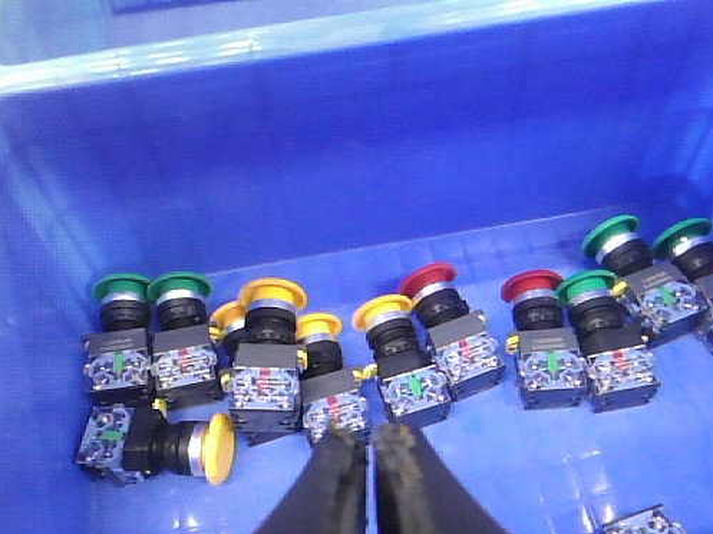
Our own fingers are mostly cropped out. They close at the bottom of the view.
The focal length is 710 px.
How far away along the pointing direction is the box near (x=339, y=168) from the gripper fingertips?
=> Approximately 30.9 cm.
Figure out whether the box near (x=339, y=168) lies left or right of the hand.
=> Left.
